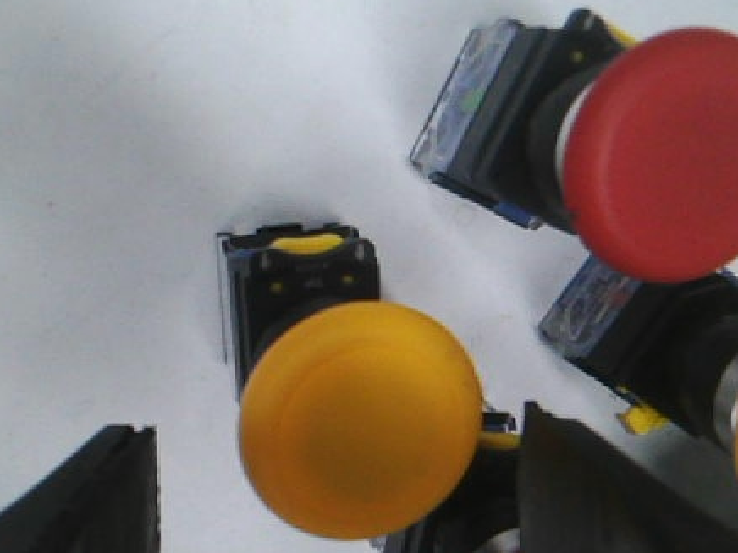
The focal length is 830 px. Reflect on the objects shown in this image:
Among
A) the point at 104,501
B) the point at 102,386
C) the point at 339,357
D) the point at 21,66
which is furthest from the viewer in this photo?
the point at 102,386

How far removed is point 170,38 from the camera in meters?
0.176

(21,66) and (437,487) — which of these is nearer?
(437,487)

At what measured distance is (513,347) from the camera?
21.9cm

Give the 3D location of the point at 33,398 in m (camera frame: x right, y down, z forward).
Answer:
(-0.077, 0.028, 0.187)

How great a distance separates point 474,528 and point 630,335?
0.192 feet

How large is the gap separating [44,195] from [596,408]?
15.3 cm

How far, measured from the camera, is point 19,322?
182 millimetres

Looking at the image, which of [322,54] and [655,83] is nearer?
[655,83]

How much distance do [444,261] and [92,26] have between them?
0.097m

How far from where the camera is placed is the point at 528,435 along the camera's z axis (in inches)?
4.74

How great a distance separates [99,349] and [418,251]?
7.9 cm

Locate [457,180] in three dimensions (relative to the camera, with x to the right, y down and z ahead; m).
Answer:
(0.019, -0.021, 0.178)

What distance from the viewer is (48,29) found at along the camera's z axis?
0.169m

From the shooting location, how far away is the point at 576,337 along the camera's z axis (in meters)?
0.205

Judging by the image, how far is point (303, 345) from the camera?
0.404 ft

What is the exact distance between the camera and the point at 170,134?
181mm

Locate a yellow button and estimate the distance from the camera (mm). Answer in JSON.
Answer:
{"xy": [361, 420], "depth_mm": 125}
